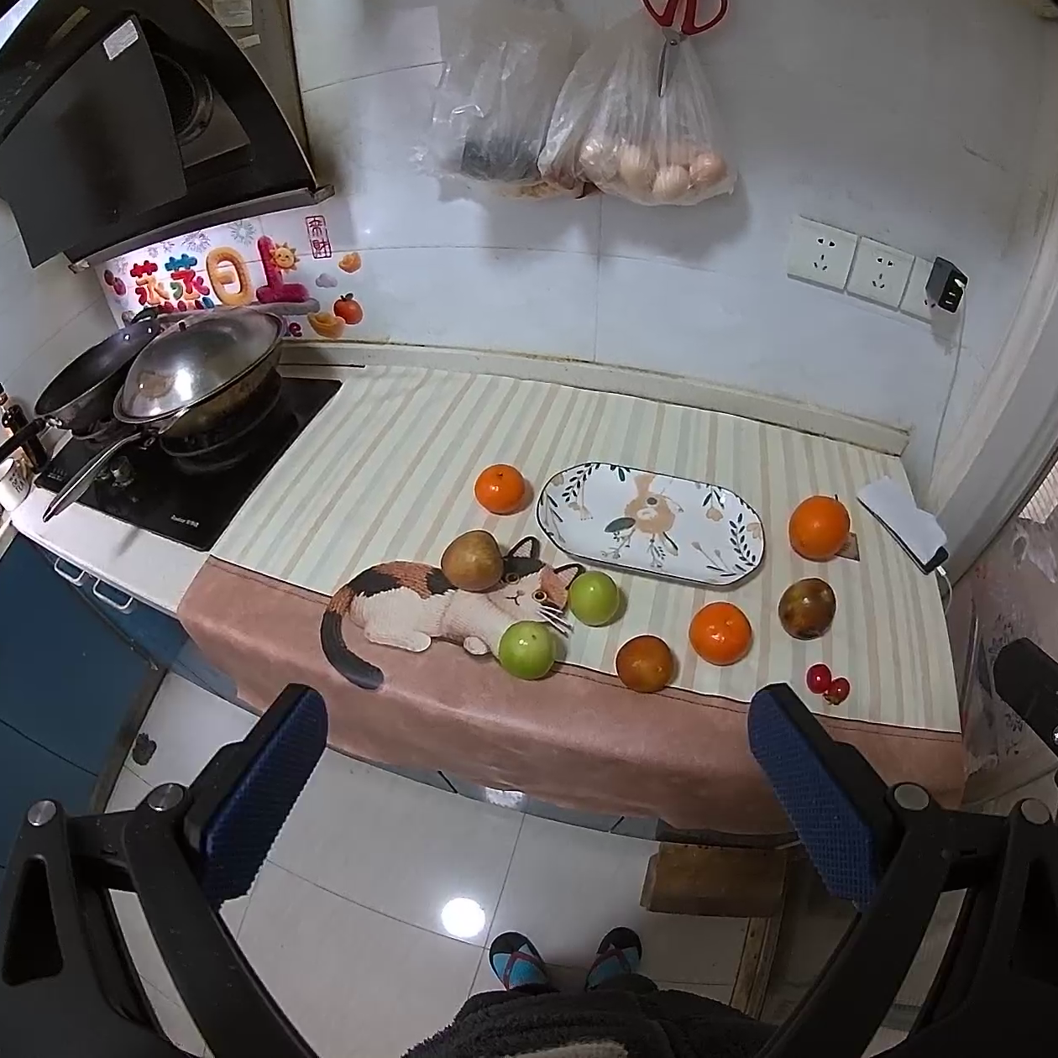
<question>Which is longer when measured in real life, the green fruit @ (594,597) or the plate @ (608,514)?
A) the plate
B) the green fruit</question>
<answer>A)</answer>
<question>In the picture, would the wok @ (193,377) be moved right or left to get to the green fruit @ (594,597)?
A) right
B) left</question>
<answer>A)</answer>
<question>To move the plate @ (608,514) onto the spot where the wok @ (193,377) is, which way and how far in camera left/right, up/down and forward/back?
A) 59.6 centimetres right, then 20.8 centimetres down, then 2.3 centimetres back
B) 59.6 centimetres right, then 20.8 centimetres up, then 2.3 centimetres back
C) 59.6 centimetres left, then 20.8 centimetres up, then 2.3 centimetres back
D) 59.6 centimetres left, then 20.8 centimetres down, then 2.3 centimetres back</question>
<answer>C)</answer>
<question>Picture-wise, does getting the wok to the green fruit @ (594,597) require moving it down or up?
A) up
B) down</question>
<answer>B)</answer>
